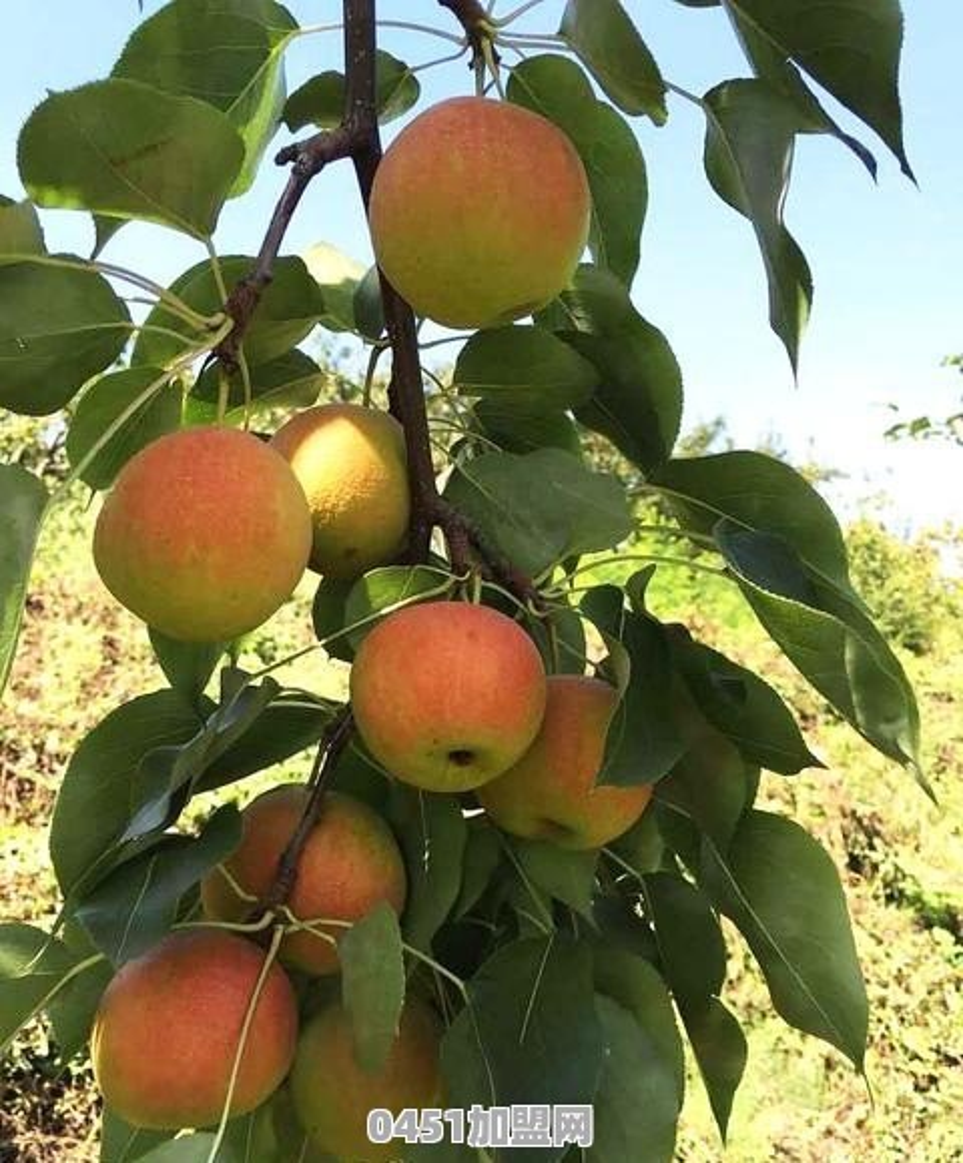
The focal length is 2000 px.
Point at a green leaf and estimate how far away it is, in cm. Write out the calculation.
Position in the image: (761, 189)
Endpoints: (735, 81), (797, 367)
Size in the image = sqrt((797 - 735)^2 + (367 - 81)^2) = 293 px
True size ≈ 9.0 cm
Distance from the camera = focal length * true size / size in the image = 2000 * 9.0 / 293 = 61.4 cm
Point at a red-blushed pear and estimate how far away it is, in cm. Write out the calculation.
Position in the image: (480, 211)
Endpoints: (456, 325), (502, 101)
Size in the image = sqrt((502 - 456)^2 + (325 - 101)^2) = 229 px
True size ≈ 7.1 cm
Distance from the camera = focal length * true size / size in the image = 2000 * 7.1 / 229 = 62.0 cm
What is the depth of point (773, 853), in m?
0.669
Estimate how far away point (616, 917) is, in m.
0.709
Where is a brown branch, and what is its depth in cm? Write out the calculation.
Position in the image: (311, 809)
Endpoints: (271, 911), (348, 708)
Size in the image = sqrt((348 - 271)^2 + (911 - 708)^2) = 217 px
True size ≈ 7.1 cm
Distance from the camera = focal length * true size / size in the image = 2000 * 7.1 / 217 = 65.4 cm
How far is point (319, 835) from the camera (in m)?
0.634
